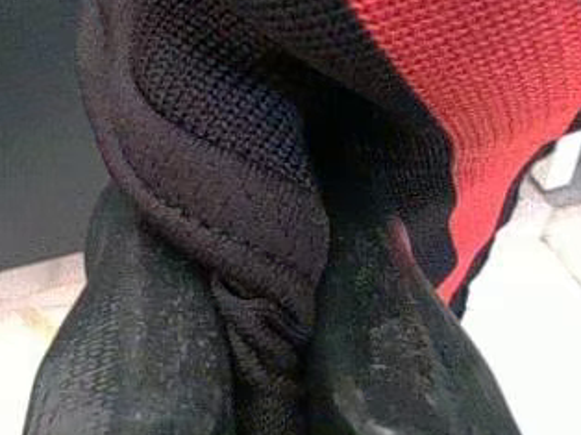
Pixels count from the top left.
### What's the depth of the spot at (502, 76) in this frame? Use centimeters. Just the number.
6.6

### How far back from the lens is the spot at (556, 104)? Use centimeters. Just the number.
7.2

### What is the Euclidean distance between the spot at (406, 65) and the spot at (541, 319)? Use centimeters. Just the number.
94.0

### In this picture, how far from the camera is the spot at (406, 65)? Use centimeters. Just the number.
6.2

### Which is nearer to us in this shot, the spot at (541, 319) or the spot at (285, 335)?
spot at (285, 335)

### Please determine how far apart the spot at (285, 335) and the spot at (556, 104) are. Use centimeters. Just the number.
3.3

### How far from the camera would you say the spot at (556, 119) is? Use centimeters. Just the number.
7.4

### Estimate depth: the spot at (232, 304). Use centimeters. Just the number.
6.6

